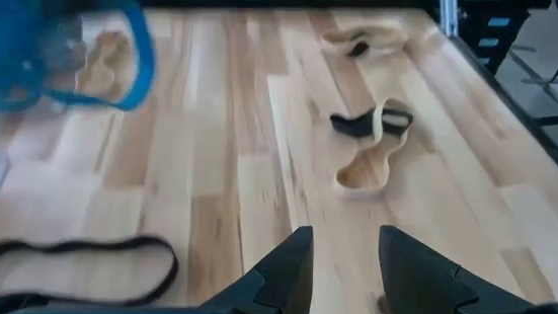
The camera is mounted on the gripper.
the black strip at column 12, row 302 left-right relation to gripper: Left
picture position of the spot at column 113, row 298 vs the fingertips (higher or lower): Lower
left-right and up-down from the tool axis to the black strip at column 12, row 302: Left 22.6 cm, down 10.0 cm
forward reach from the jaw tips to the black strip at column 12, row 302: 8.9 cm
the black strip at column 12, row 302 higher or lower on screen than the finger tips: Lower
